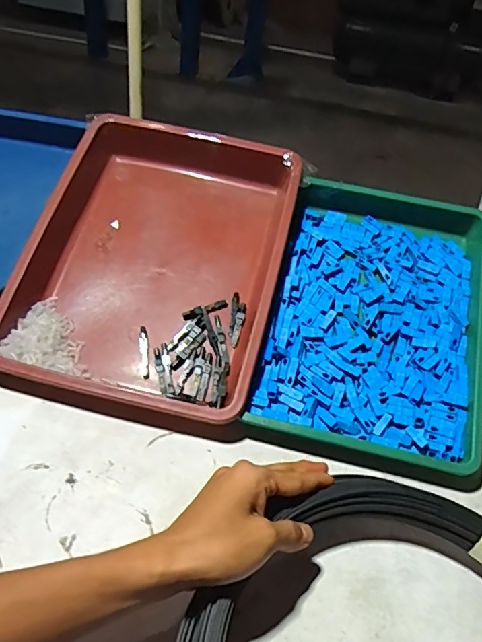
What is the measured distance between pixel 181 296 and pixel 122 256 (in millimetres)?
90

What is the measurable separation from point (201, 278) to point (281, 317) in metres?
0.11

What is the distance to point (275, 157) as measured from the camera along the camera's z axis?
624 millimetres

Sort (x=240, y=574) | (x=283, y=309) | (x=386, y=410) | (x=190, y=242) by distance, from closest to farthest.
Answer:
(x=240, y=574) → (x=386, y=410) → (x=283, y=309) → (x=190, y=242)

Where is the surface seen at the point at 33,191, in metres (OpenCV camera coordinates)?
(-0.261, -0.163, 0.633)

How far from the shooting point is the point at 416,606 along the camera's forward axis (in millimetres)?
383

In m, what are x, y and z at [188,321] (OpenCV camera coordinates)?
(-0.058, 0.001, 0.550)

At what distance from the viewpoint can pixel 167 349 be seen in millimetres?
534

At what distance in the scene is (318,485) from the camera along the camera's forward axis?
380 millimetres

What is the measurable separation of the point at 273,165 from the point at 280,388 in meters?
0.29

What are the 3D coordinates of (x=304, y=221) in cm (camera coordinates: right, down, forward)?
(7.7, -12.0, 61.1)

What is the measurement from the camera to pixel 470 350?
1.713ft

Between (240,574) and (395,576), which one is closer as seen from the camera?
(240,574)

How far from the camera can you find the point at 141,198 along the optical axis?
62.2 cm

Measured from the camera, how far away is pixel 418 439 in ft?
1.55

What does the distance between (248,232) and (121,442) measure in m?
0.29

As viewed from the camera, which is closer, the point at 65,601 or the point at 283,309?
the point at 65,601

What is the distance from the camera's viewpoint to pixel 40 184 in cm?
63.5

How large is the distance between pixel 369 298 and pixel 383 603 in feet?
1.01

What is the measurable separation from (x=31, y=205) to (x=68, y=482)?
0.37m

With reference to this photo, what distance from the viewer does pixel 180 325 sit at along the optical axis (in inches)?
21.59

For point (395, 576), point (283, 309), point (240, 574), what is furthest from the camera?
point (283, 309)

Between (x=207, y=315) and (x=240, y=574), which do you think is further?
(x=207, y=315)
